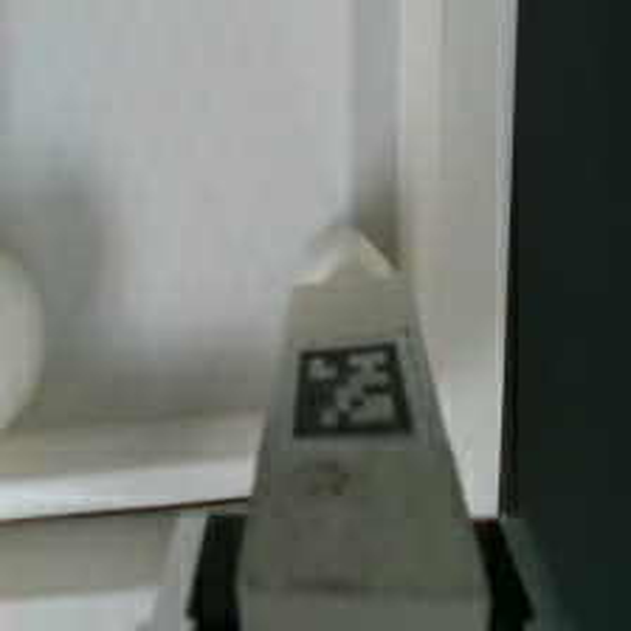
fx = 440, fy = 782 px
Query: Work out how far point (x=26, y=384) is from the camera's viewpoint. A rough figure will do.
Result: I'd estimate 143 mm.
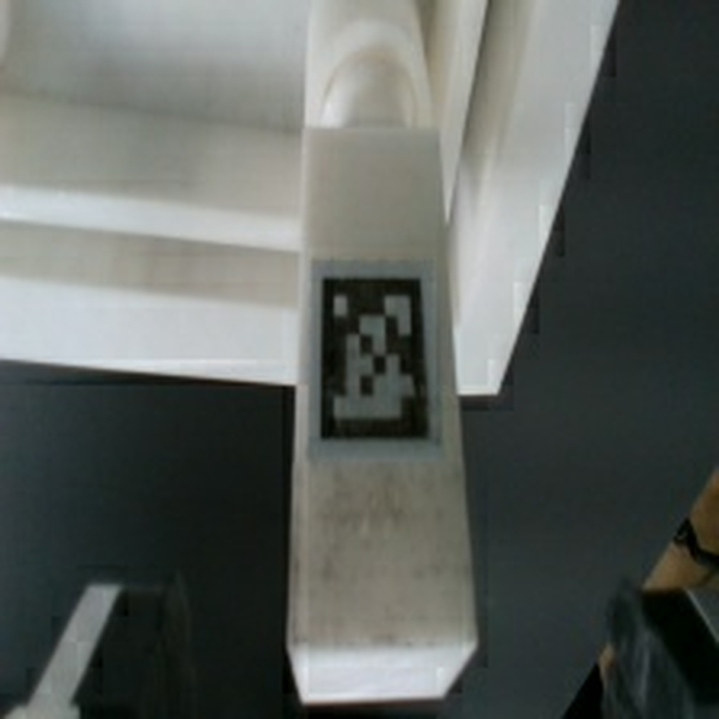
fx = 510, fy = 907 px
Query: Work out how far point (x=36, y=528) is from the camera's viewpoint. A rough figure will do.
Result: I'd estimate 241 mm.
